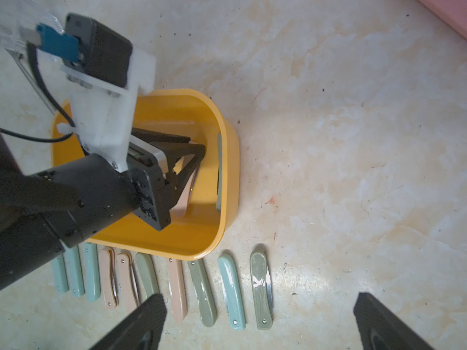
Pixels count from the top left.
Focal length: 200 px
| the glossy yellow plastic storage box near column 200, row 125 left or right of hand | Left. |
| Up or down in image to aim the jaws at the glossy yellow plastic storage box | Up. |
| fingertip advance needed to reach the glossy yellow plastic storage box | 0.20 m. |
